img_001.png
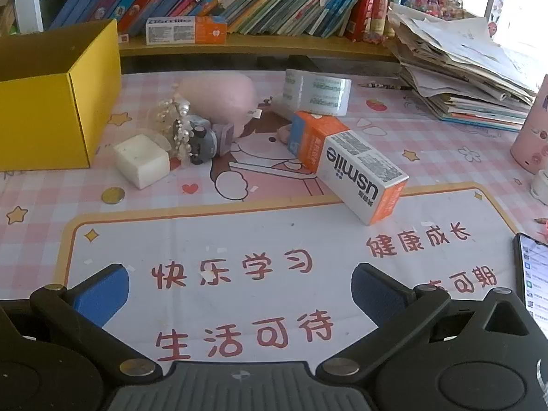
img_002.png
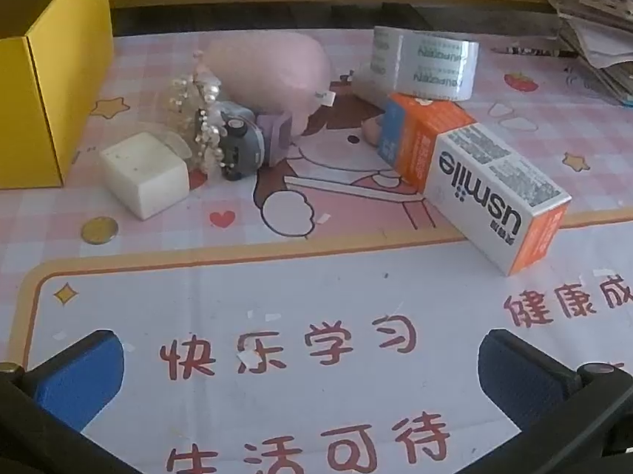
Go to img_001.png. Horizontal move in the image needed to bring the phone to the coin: left.
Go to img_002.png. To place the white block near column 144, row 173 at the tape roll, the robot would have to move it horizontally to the right in the image.
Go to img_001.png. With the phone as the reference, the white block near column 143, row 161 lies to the left in the picture.
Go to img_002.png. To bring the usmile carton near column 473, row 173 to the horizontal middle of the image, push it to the left.
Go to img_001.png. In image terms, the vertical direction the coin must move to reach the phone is down.
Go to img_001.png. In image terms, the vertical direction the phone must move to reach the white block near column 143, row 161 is up.
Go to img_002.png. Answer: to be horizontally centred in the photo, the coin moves right.
